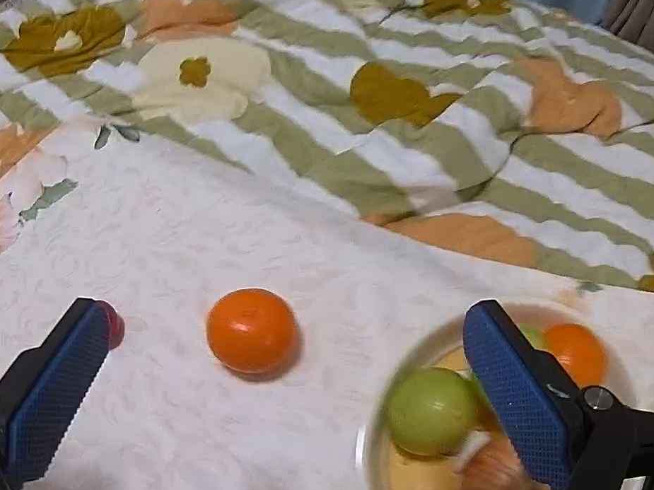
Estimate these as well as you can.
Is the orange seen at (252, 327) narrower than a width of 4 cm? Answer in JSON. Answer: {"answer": false}
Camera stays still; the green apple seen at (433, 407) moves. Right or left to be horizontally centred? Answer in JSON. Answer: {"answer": "left"}
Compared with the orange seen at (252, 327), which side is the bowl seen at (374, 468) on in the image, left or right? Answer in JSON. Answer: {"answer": "right"}
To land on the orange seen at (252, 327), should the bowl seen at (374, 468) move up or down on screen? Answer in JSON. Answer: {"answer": "up"}
